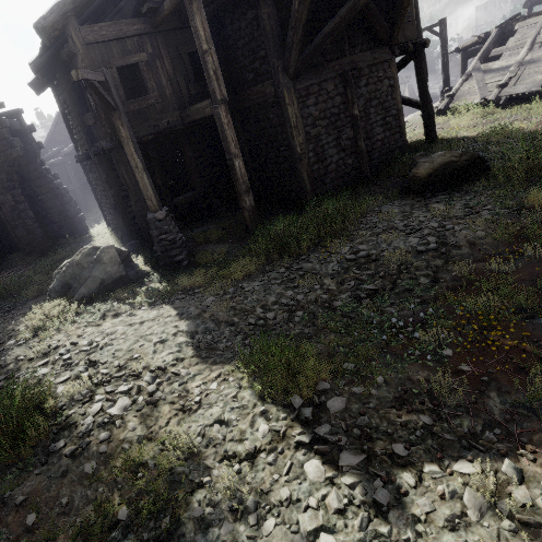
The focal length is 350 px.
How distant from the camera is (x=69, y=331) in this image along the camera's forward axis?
7112 millimetres

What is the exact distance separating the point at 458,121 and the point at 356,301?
14575 millimetres

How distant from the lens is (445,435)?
12.1 feet

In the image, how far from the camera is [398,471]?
3.51 metres

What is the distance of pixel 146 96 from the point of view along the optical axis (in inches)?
412

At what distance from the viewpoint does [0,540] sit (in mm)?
3371

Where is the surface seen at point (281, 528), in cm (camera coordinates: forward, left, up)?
(328, -8, -235)

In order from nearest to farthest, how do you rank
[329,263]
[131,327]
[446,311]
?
[446,311] < [131,327] < [329,263]

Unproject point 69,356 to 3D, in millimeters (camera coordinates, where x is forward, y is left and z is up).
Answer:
(6063, 3641, -1540)

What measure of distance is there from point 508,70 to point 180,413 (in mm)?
22354

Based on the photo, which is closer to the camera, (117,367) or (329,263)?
(117,367)

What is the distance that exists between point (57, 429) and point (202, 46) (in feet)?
29.7

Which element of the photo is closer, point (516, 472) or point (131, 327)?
point (516, 472)

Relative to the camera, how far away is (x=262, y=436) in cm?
416

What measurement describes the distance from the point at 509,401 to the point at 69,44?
12.2 metres

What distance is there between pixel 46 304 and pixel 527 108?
19698 mm

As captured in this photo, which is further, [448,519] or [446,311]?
[446,311]

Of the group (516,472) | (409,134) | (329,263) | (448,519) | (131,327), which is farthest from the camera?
(409,134)

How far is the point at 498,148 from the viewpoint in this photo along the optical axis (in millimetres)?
11571

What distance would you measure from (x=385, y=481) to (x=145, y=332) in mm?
4673

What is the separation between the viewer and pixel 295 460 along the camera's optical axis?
3831 mm

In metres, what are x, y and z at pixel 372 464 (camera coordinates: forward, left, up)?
(3.62, -0.99, -1.93)

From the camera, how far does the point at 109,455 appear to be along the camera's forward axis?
162 inches
